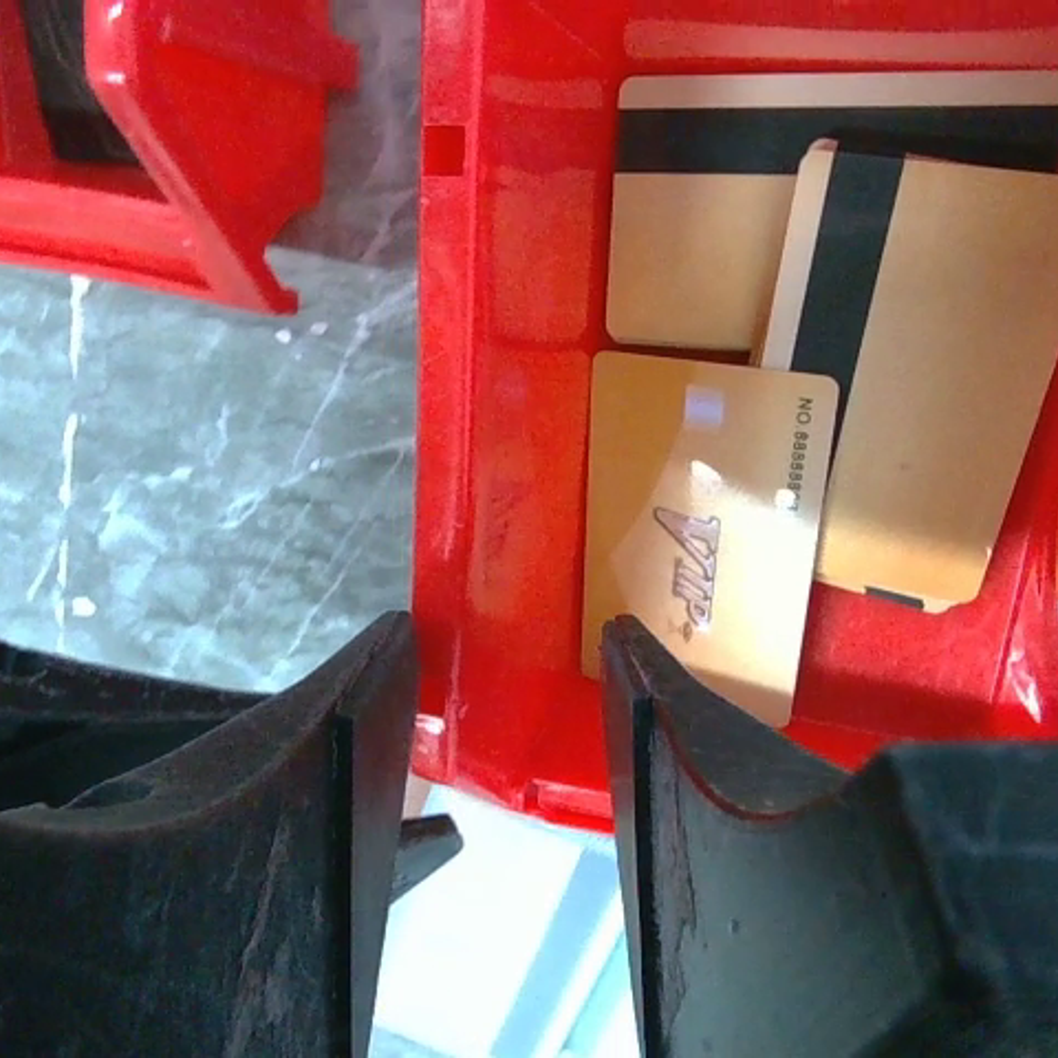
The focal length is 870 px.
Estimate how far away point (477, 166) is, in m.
0.134
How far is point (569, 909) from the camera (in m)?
0.236
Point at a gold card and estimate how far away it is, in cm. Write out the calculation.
Location: (710, 452)
Endpoints: (588, 525), (813, 551)
Apparent size = √((813 − 588)² + (551 − 525)²) = 226 px
True size ≈ 4.9 cm
Distance from the camera = focal length × true size ÷ apparent size = 870 × 4.9 ÷ 226 = 18.9 cm
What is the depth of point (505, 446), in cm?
15.3
